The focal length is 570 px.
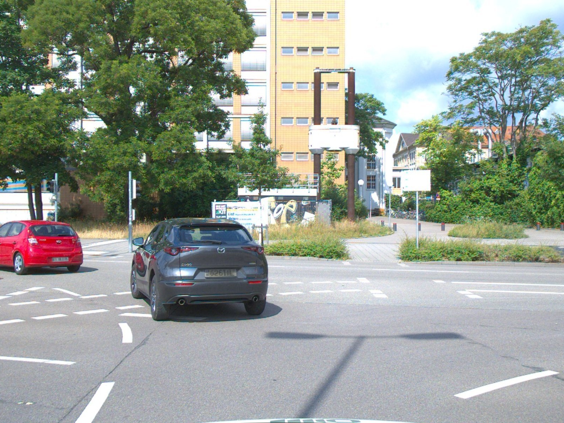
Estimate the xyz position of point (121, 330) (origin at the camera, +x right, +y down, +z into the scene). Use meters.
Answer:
(-2.23, 1.57, 7.94)

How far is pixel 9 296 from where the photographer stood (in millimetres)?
11688

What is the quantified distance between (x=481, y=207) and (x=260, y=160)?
3453cm

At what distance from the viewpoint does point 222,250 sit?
27.0 ft

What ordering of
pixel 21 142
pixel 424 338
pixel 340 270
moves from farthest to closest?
pixel 21 142, pixel 340 270, pixel 424 338

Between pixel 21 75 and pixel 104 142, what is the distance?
6065mm

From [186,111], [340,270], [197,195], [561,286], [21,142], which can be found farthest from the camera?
[197,195]

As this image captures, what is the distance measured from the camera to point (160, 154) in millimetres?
34703

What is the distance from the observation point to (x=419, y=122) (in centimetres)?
5950

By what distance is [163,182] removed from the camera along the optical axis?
115 feet

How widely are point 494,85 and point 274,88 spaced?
2241cm

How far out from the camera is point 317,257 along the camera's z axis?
22.3 metres

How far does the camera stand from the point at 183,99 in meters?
36.3

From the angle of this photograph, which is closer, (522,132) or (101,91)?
(101,91)

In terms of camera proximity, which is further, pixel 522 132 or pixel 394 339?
pixel 522 132

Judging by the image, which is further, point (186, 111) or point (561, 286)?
point (186, 111)

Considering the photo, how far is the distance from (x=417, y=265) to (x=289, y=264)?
14.9 feet

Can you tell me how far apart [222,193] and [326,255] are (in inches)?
817

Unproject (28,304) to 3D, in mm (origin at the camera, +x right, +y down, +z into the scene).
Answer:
(-4699, 1643, 10599)

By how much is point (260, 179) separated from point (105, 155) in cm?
1427

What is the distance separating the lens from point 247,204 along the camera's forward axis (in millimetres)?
33247

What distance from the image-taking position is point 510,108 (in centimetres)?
5038

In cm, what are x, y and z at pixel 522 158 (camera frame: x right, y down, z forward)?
(2181, -462, 5148)
